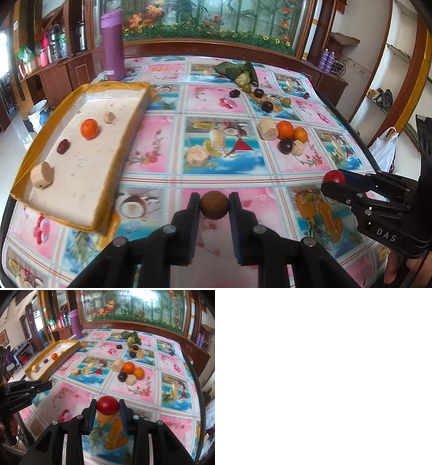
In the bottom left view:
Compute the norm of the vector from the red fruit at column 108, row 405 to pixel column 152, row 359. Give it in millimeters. That's roughly 279 mm.
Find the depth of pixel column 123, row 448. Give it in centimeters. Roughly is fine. 11 cm.
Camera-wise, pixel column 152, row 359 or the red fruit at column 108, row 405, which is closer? The red fruit at column 108, row 405 sits closer.
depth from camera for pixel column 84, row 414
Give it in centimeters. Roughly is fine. Approximately 8 cm.
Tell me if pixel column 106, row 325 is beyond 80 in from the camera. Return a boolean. False
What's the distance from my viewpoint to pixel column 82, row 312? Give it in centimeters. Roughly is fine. Looks like 109 cm.
